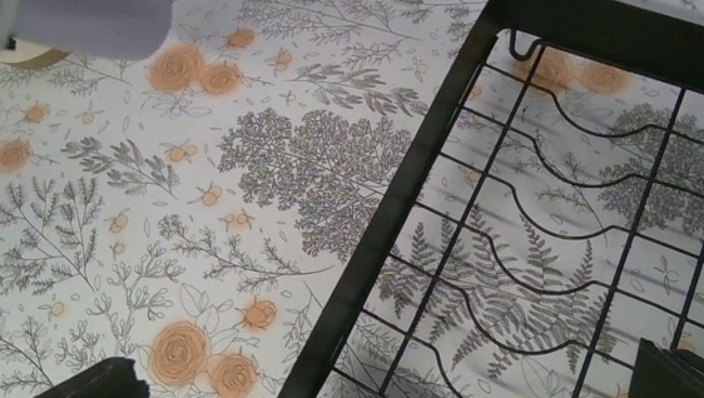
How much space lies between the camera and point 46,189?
1.357 ft

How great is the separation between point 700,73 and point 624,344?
160mm

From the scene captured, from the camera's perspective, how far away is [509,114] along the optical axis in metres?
0.359

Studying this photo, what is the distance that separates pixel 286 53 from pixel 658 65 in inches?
10.23

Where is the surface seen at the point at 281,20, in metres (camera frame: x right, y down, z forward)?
(-0.055, -0.142, 0.431)

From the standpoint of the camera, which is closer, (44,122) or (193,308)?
(193,308)

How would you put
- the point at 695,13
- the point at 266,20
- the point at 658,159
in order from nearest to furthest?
1. the point at 658,159
2. the point at 695,13
3. the point at 266,20

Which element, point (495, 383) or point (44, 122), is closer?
point (495, 383)

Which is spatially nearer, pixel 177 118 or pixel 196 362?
pixel 196 362

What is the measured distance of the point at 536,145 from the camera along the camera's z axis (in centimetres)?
33.8

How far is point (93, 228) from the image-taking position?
15.46 inches

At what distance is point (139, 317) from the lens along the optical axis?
36.0cm

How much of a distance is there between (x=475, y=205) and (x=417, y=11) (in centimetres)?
16.5

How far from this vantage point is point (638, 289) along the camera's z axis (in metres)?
0.301

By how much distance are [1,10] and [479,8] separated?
1.007ft

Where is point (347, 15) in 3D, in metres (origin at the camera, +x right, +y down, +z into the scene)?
(-0.003, -0.143, 0.420)

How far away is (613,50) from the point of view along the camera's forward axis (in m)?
0.313

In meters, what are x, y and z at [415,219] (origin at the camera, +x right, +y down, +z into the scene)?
(0.041, 0.013, 0.345)

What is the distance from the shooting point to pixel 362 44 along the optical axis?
0.407 m

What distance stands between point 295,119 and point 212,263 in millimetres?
116

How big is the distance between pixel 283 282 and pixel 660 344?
225 millimetres

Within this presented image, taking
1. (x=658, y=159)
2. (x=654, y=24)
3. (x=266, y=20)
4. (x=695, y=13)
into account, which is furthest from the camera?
(x=266, y=20)

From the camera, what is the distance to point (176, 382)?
1.108ft
